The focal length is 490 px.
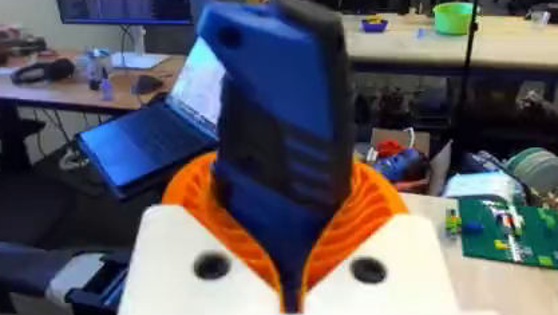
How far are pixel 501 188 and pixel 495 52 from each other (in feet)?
4.579

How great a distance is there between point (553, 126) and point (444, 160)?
1208 mm

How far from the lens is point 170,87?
174.5 centimetres

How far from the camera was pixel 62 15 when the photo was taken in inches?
80.50

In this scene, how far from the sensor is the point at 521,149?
212.0 cm

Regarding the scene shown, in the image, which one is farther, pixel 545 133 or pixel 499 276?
pixel 545 133

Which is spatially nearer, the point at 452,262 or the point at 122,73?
the point at 452,262

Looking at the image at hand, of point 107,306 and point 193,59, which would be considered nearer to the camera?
point 107,306

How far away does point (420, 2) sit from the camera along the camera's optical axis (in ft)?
16.587

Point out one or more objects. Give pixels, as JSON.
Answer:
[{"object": "thick blue pen-shaped power screwdriver", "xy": [280, 150]}]

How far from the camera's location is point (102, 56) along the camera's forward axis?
1.794 m

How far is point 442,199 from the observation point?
0.873m

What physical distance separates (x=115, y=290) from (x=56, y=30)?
109.35 inches

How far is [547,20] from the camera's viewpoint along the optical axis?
100.49 inches

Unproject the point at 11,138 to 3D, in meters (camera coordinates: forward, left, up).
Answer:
(1.872, 1.029, 0.073)

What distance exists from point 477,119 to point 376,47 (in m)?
0.593

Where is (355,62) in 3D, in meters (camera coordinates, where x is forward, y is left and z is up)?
(2.169, -0.340, 0.426)

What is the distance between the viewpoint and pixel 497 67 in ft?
6.591
